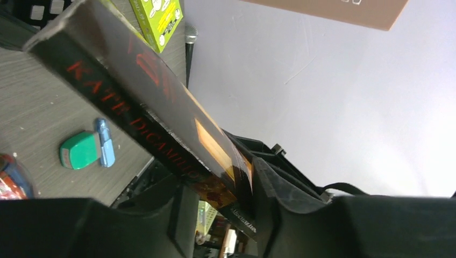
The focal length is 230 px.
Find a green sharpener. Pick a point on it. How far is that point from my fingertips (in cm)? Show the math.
Where the fingertips would meet: pixel (223, 158), depth ≈ 14.9 cm
Green sharpener: pixel (79, 149), depth ≈ 31.3 cm
Ahead = object depth - fingertip depth = 31.3 - 14.9 = 16.4 cm
Right of the fingertips ≈ -19.8 cm
Down from the fingertips ≈ 0.8 cm
Distance = sqrt(ahead^2 + right^2 + down^2) = sqrt(16.4^2 + (-19.8)^2 + 0.8^2) = 25.7 cm
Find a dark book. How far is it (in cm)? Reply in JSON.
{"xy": [89, 47], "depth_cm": 5.7}
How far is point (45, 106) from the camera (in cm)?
27.7
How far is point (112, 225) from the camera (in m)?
0.040
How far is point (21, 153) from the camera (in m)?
0.258
